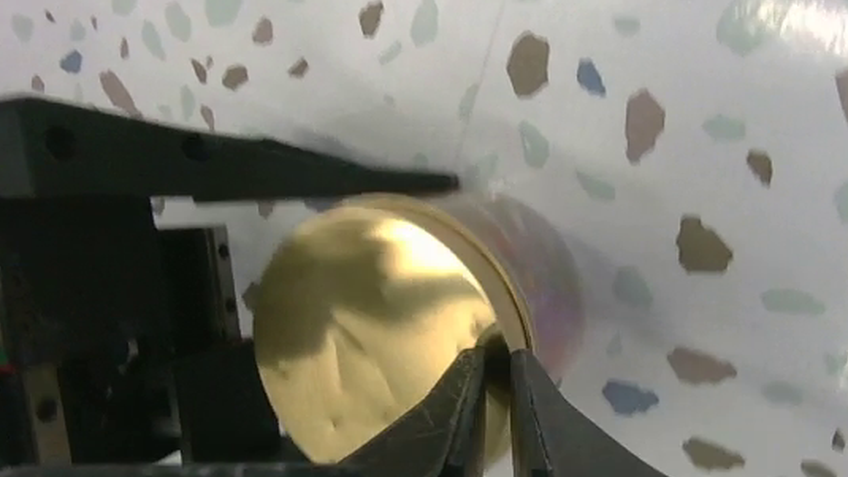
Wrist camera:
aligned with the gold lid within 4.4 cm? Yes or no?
yes
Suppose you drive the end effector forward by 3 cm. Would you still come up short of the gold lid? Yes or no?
no
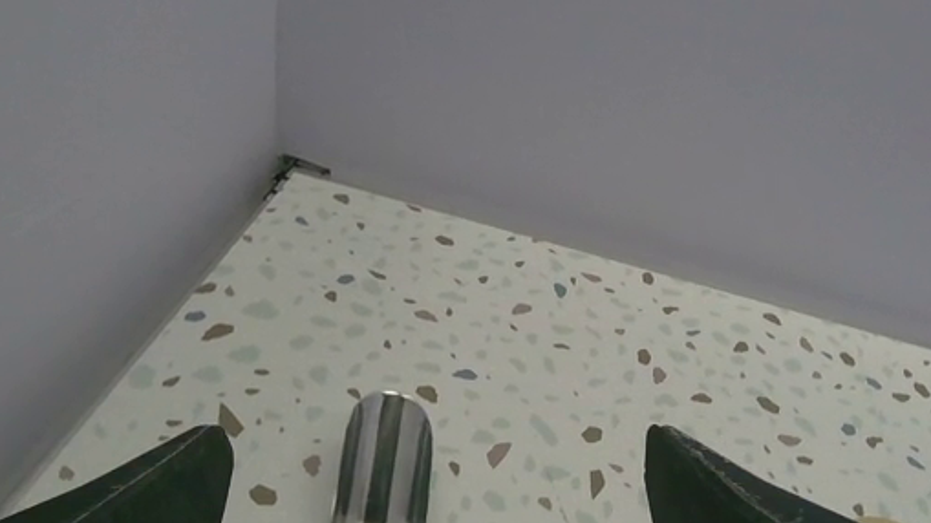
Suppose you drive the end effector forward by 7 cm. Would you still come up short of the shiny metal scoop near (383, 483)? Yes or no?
yes
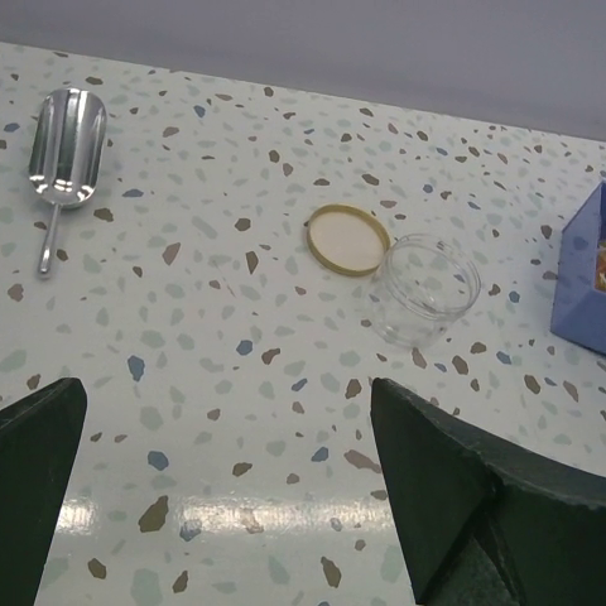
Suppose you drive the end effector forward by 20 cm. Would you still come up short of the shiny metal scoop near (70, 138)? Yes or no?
yes
